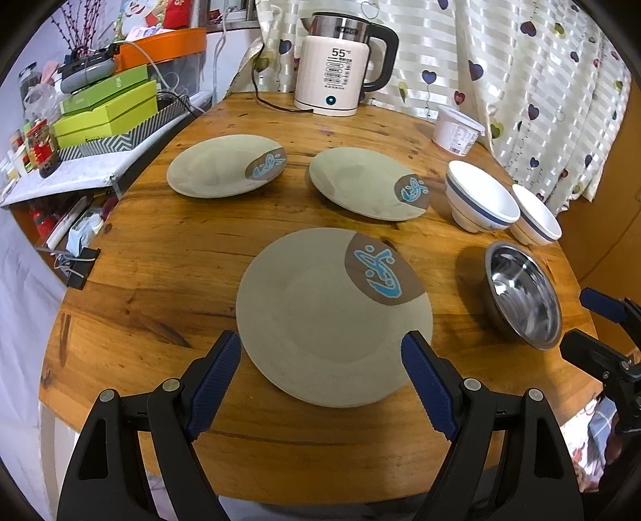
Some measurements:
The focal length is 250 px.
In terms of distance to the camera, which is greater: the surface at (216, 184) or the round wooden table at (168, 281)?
the surface at (216, 184)
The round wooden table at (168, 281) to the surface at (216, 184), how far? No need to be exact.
0.13 m
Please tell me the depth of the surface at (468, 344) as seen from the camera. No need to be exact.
0.18 m
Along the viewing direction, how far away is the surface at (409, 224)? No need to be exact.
0.26 m
